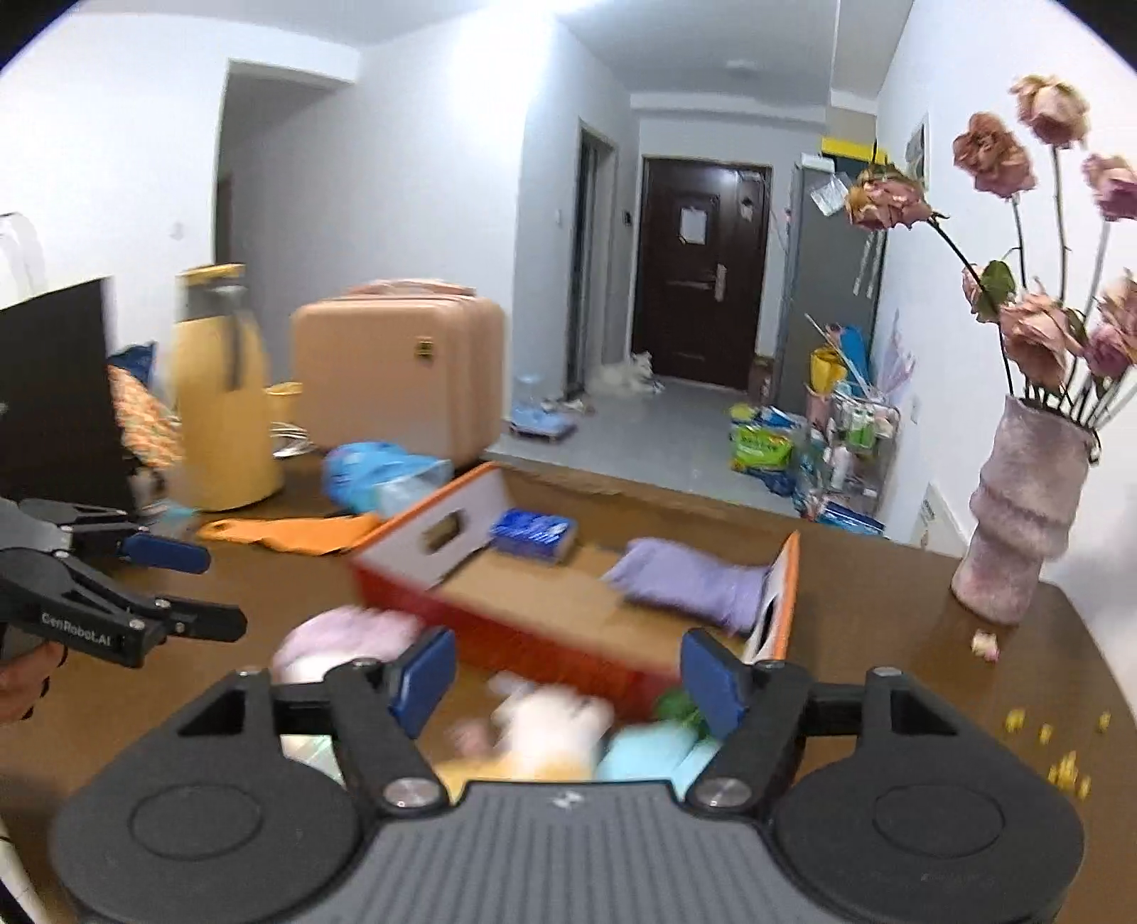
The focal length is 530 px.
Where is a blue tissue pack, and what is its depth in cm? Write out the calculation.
Location: (523, 534)
Edges: (492, 528), (573, 542)
Span in pixels = sqrt((573 - 492)**2 + (542 - 528)**2) = 82 px
Actual span ~ 8.4 cm
Depth = focal length * actual span / span in pixels = 530 * 8.4 / 82 = 54.3 cm
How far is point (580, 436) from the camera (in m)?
3.241
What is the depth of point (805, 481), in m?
2.392
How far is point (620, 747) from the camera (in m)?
0.293
